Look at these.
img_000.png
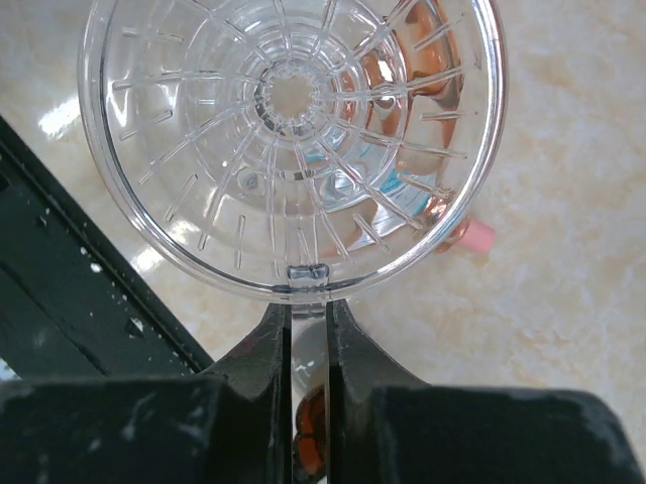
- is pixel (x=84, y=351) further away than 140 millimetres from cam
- Yes.
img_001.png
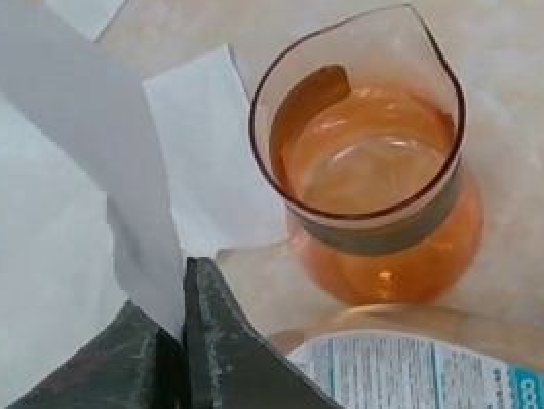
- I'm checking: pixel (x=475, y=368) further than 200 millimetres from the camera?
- Yes.
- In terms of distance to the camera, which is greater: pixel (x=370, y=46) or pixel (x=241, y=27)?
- Pixel (x=241, y=27).
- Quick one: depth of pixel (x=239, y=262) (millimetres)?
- 400 millimetres.
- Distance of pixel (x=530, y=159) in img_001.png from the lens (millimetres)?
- 386 millimetres.
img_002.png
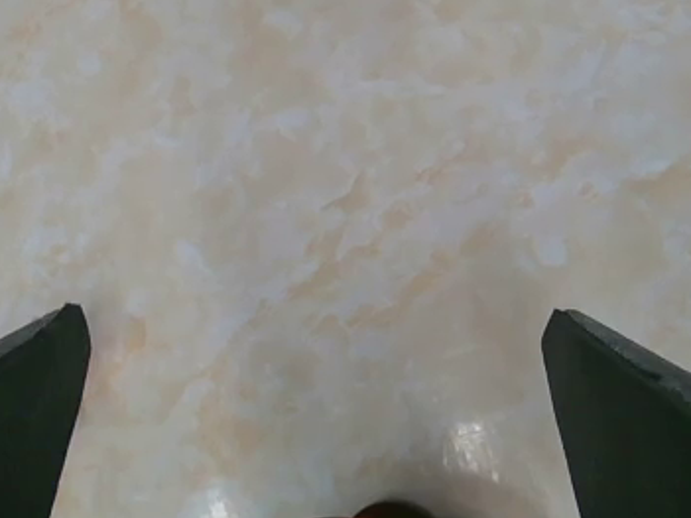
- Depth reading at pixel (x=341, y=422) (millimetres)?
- 370 millimetres.
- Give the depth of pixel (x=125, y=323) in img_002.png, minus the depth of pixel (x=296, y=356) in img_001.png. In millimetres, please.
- 90 millimetres.
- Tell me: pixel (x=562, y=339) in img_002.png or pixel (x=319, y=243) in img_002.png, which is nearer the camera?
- Pixel (x=562, y=339) in img_002.png.
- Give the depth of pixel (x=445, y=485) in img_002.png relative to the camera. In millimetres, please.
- 349 millimetres.
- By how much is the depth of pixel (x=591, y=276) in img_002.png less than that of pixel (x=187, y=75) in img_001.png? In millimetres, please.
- 97 millimetres.
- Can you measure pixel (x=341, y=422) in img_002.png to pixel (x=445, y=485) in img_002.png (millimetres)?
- 56 millimetres.
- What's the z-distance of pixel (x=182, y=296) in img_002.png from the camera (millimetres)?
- 411 millimetres.
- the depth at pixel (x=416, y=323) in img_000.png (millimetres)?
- 413 millimetres.
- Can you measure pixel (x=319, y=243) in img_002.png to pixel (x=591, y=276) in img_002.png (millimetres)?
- 131 millimetres.
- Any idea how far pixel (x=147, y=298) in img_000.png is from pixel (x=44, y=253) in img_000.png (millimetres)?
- 95 millimetres.
